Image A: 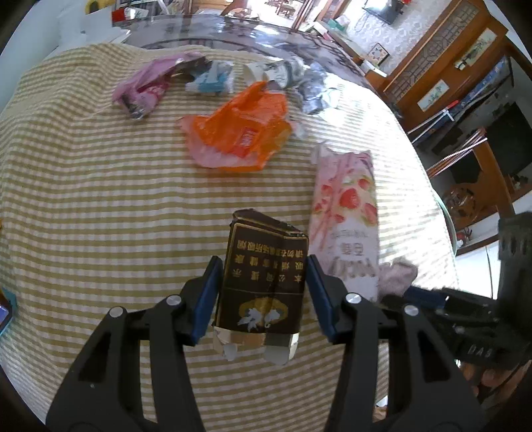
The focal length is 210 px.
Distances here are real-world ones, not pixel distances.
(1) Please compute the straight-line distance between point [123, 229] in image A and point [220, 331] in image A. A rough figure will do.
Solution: 113 millimetres
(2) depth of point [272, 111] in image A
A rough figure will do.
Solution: 167 millimetres
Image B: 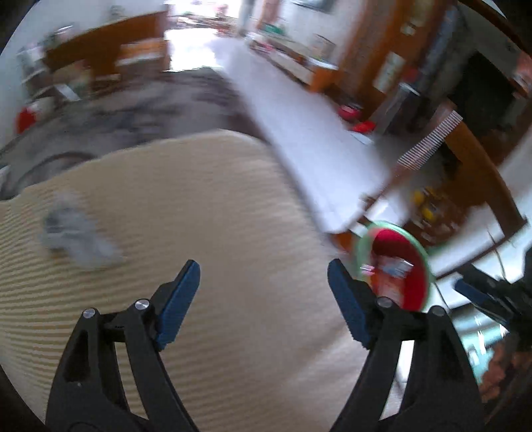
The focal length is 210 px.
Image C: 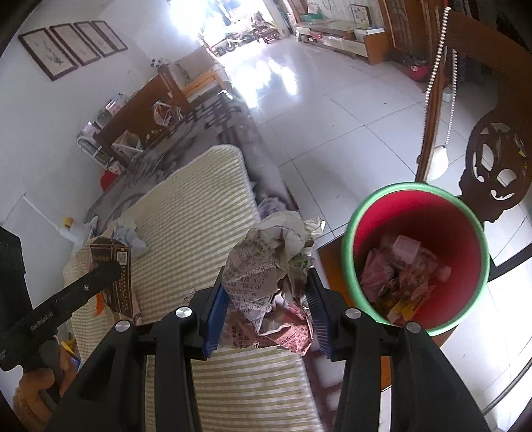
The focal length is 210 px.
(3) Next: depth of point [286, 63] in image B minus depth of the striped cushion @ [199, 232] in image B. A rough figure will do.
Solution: 2009 millimetres
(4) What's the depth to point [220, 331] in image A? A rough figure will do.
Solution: 96 millimetres
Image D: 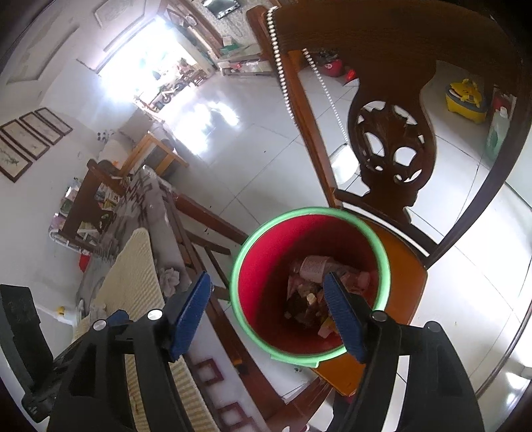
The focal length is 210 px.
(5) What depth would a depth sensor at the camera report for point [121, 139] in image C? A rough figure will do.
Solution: 1002 millimetres
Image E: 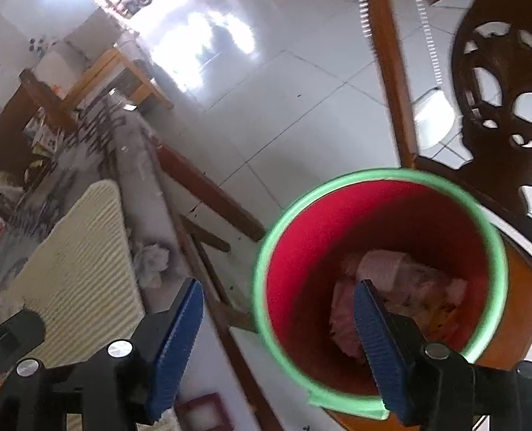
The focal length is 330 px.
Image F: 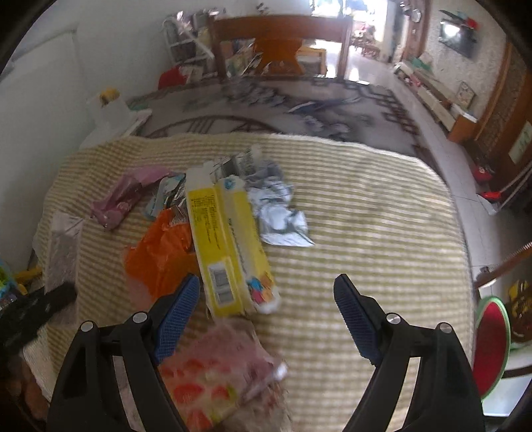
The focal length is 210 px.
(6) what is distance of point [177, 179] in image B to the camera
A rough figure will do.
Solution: 255 millimetres
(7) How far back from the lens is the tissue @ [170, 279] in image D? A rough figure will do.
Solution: 326 millimetres
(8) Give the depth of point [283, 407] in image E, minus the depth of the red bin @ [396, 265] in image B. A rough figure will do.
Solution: 498 millimetres
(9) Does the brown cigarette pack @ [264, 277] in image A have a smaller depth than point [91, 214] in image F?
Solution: yes
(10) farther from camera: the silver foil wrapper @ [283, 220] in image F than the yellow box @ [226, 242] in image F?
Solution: yes
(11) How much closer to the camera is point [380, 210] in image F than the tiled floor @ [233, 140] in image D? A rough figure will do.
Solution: 1599 millimetres
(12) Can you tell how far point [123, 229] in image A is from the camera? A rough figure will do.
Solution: 139 millimetres
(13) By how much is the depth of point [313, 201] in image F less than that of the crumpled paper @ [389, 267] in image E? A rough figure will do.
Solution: 155 millimetres
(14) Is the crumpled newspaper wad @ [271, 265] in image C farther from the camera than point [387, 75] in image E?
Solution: no
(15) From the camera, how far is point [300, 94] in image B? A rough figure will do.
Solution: 2066 millimetres
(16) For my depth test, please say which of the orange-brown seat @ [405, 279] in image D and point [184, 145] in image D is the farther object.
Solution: point [184, 145] in image D
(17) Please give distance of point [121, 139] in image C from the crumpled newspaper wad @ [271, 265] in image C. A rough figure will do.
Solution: 1358 millimetres
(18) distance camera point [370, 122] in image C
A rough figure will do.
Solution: 1253 millimetres
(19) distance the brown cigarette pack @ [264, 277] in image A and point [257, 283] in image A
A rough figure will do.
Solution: 5 millimetres
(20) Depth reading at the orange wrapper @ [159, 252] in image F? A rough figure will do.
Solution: 162 millimetres
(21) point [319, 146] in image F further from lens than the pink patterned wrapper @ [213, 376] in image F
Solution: yes
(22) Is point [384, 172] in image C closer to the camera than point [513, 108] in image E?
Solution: no
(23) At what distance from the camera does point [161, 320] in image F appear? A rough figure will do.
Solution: 70 millimetres
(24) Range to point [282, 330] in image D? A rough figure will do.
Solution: 358 millimetres
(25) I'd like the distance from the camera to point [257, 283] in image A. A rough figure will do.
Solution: 103 millimetres
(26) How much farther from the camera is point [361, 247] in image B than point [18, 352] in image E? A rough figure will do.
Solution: 227 millimetres
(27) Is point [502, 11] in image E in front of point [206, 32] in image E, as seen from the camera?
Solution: yes
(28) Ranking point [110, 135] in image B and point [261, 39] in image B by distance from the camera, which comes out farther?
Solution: point [261, 39] in image B
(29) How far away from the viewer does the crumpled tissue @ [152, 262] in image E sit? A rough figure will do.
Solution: 338 millimetres
